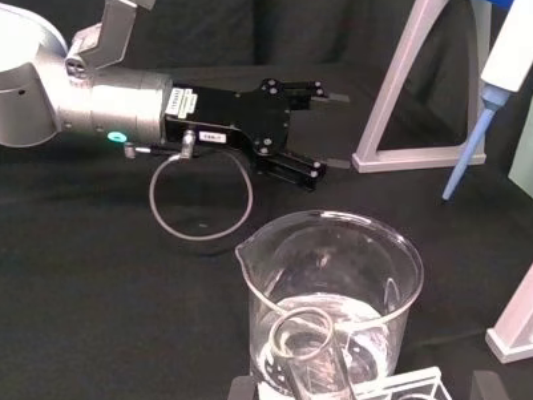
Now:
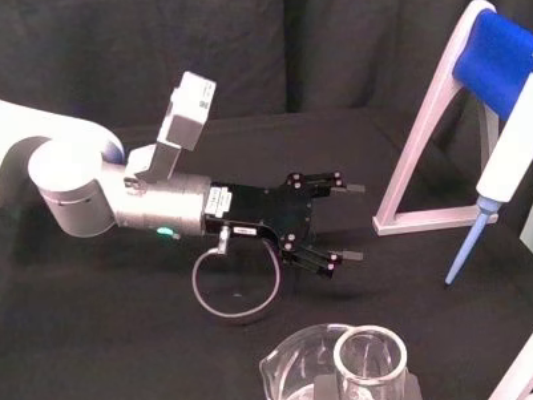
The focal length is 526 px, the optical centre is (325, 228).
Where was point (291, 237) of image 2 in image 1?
[267, 141]
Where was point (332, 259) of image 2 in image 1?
[315, 167]
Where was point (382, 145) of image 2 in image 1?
[357, 95]
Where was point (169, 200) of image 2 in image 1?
[122, 95]
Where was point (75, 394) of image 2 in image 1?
[2, 326]
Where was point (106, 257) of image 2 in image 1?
[48, 189]
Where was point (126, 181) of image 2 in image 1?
[69, 65]
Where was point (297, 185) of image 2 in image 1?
[272, 91]
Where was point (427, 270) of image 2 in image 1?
[414, 205]
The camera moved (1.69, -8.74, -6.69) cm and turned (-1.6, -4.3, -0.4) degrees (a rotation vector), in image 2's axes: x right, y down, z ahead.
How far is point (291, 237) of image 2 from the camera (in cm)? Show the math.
Match in image 1: (267, 141)
Lens distortion: small
Without the rotation = (267, 141) rotated by (1.6, 4.3, 0.4) degrees = (307, 126)
Shift in y = 126 - 237 = -111 px
Pixels from centre = 126 - 228 = -102 px
Depth = (focal length × move down - pixels from centre × move ahead) / shift = (526 × (-8.74) - (-102) × (-6.69)) / (-111) = (-4597.24 - 682.38) / (-111) = -5279.62 / (-111) = 47.6 cm
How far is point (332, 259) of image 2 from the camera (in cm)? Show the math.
Match in image 1: (315, 167)
Lens distortion: small
Without the rotation = (315, 167) rotated by (1.6, 4.3, 0.4) degrees = (355, 152)
Shift in y = 152 - 259 = -107 px
Pixels from centre = 152 - 228 = -76 px
Depth = (focal length × move down - pixels from centre × move ahead) / shift = (526 × (-8.74) - (-76) × (-6.69)) / (-107) = (-4597.24 - 508.44) / (-107) = -5105.68 / (-107) = 47.7 cm
